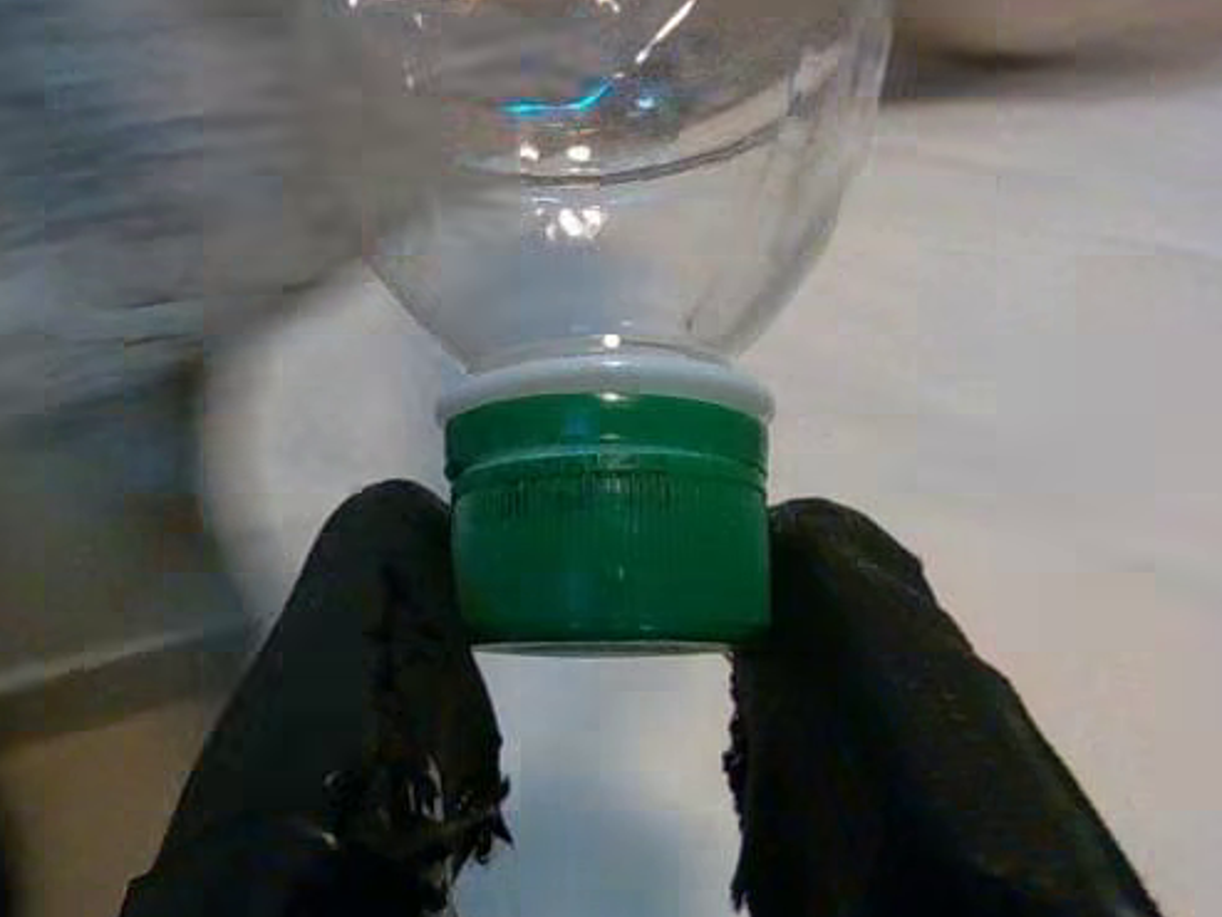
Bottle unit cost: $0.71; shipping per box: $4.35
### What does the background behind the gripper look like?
It is a blurry, mostly pale surface with a darker grey area on the left.

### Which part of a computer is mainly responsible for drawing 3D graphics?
The graphics card (GPU)

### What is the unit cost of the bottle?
$0.71

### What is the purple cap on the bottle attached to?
The cap is green, not purple; it's on the bottle's neck.

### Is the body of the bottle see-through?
Yes, it's clear.

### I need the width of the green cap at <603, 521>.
Roughly 2.5 cm

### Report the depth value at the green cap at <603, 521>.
Roughly 7.7 cm

